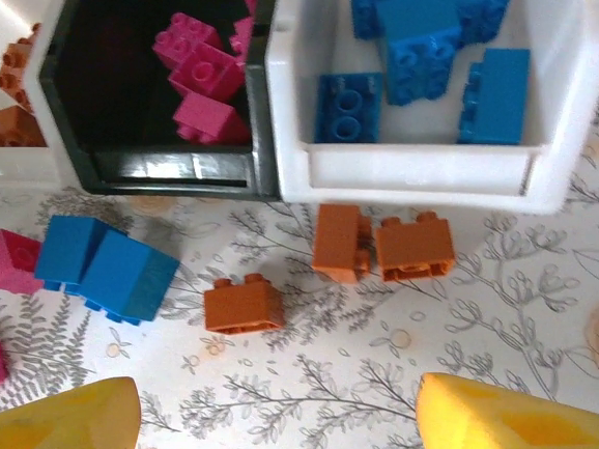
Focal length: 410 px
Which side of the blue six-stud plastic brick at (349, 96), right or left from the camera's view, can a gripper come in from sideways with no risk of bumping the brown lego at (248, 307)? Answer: Right
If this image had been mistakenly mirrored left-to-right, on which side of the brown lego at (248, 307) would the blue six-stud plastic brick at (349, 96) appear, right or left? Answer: Left
